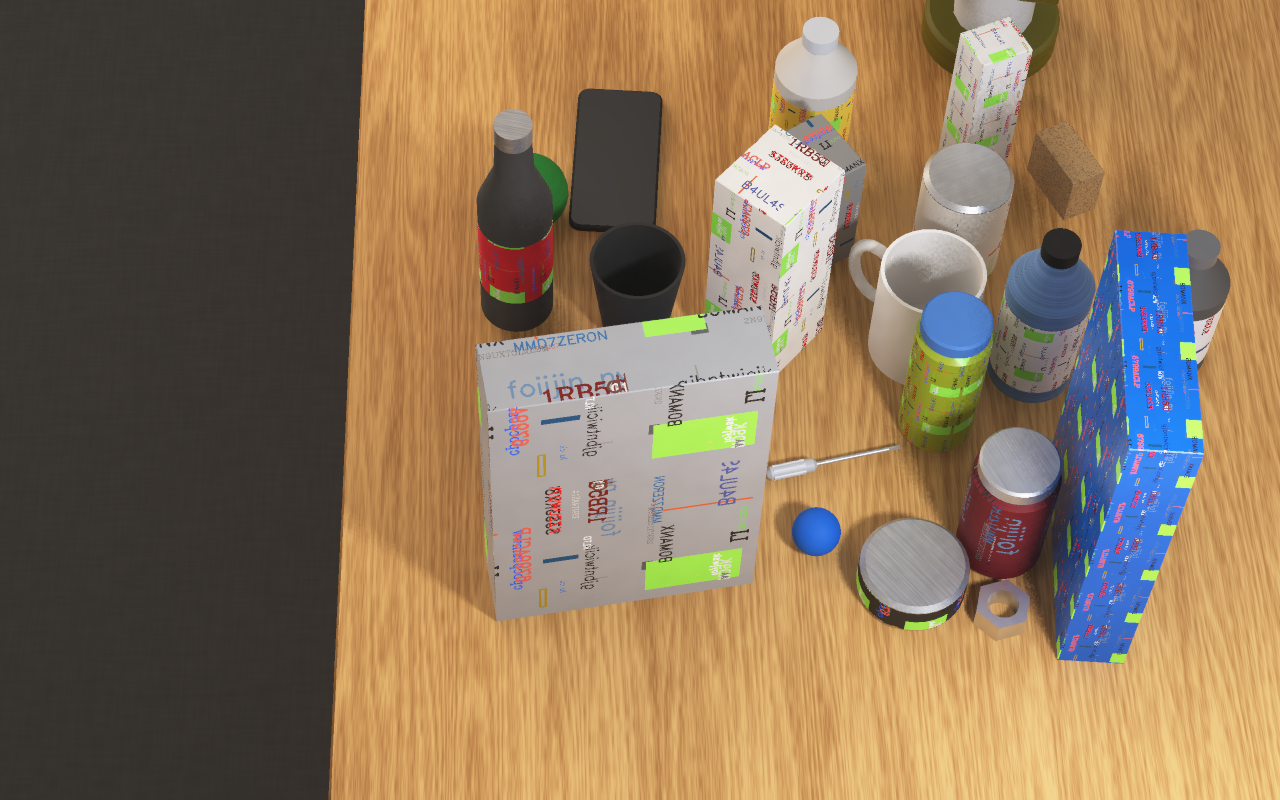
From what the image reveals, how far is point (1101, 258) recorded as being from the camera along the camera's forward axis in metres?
2.19

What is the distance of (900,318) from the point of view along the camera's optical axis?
80.75 inches

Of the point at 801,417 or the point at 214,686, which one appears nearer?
the point at 801,417

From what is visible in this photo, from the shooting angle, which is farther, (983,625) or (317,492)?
(317,492)

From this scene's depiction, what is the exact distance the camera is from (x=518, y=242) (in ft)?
6.68

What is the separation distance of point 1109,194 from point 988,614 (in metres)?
0.45

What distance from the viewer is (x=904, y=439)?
82.22 inches

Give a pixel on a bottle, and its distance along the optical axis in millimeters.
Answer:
(814,79), 2140 millimeters

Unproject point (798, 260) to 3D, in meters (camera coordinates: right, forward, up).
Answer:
(0.123, 2.002, 0.108)

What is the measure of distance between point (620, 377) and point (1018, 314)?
41.3 centimetres

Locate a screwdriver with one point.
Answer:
(812, 464)

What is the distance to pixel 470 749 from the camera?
6.322ft

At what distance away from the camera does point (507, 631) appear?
1982 millimetres

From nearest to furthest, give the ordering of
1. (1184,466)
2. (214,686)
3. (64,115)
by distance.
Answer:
(1184,466), (214,686), (64,115)

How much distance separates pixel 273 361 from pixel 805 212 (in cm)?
123.2

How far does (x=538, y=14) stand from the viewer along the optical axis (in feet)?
7.64

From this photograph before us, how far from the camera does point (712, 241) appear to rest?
2023 mm

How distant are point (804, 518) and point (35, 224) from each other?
1467 mm

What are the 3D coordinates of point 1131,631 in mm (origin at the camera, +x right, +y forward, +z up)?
(368, 1937, -173)
